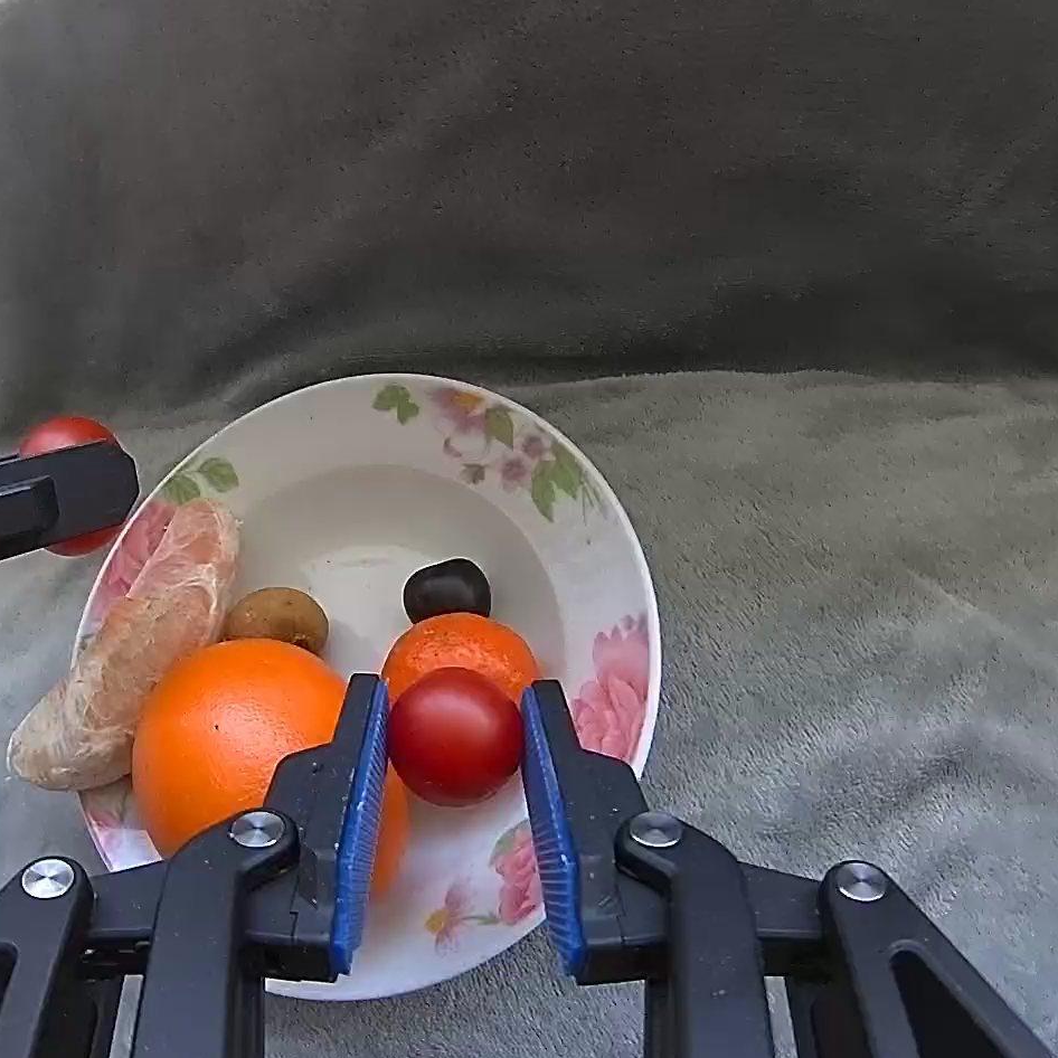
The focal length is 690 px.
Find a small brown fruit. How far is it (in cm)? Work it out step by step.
Location: (277, 619)
Edge pixels: (229, 609), (328, 625)
Apparent size = sqrt((328 - 229)^2 + (625 - 609)^2) = 100 px
Real size: about 2.9 cm
Distance from the camera = focal length * real size / apparent size = 690 * 2.9 / 100 = 20.0 cm
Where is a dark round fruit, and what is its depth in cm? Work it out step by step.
Location: (449, 591)
Edge pixels: (403, 594), (489, 585)
Apparent size = sqrt((489 - 403)^2 + (594 - 585)^2) = 86 px
Real size: about 2.3 cm
Distance from the camera = focal length * real size / apparent size = 690 * 2.3 / 86 = 18.5 cm
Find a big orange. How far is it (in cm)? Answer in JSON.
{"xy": [242, 736], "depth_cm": 13.6}
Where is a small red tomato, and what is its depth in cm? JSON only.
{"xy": [456, 747], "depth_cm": 10.8}
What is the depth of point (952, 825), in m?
0.129
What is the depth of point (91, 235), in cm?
22.2
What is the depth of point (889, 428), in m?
0.183
